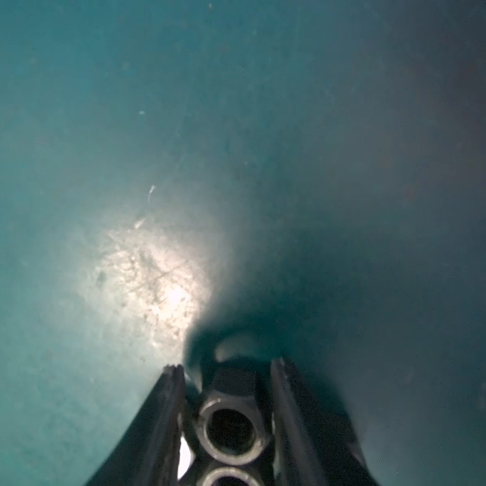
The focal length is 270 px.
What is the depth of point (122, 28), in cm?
8.7
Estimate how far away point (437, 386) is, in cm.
8.6
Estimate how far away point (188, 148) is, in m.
0.09
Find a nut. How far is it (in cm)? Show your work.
Position in the image: (233, 432)
Edge pixels: (196, 426), (260, 409)
Size in pixels = √((260 − 196)² + (426 − 409)²) = 66 px
Real size ≈ 2.1 cm
Distance from the camera = focal length × real size ÷ size in pixels = 270 × 2.1 ÷ 66 = 8.6 cm
